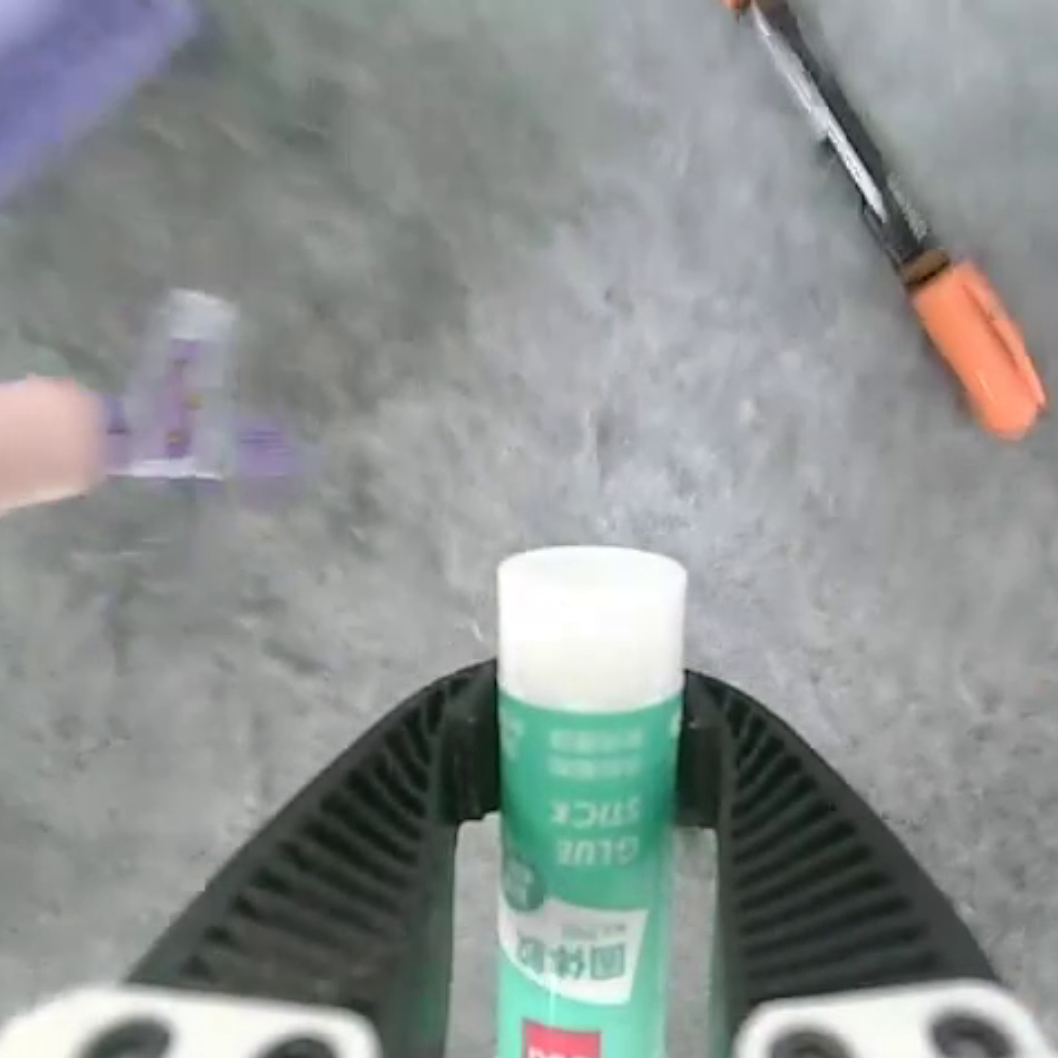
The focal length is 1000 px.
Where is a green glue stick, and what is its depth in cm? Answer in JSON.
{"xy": [591, 613], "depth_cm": 11.2}
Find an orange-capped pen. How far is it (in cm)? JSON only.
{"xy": [967, 321], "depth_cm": 23.3}
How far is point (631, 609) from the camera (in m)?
0.11
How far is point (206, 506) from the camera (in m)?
0.24
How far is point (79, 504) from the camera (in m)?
0.24
